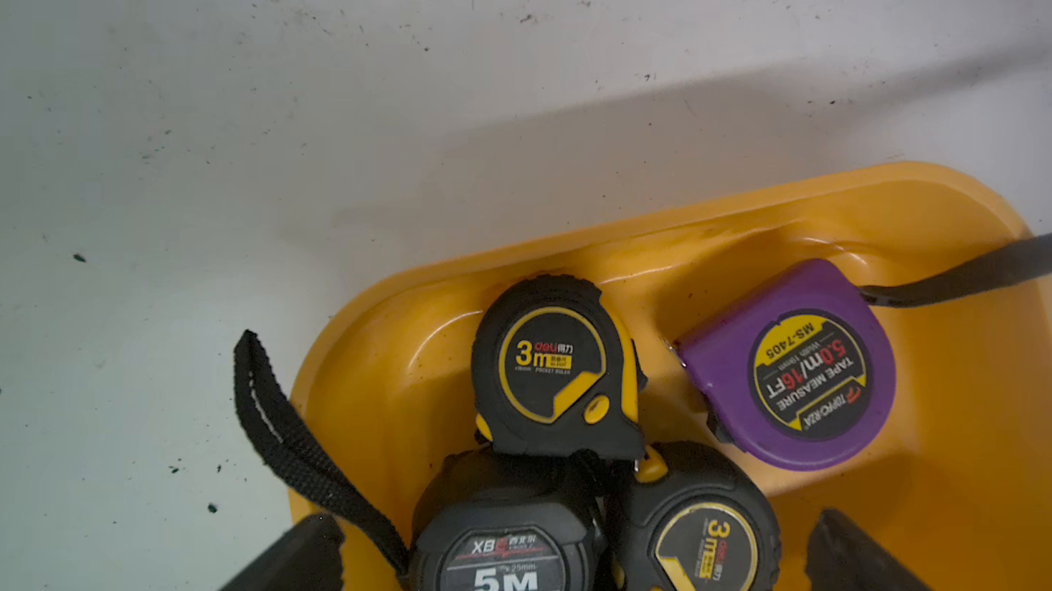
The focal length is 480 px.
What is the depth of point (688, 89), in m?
0.217
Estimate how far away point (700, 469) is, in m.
0.178
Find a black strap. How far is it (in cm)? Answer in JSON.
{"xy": [1025, 260], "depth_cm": 15.1}
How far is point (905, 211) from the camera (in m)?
0.174
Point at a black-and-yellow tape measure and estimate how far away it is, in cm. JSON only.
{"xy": [556, 370], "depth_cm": 16.8}
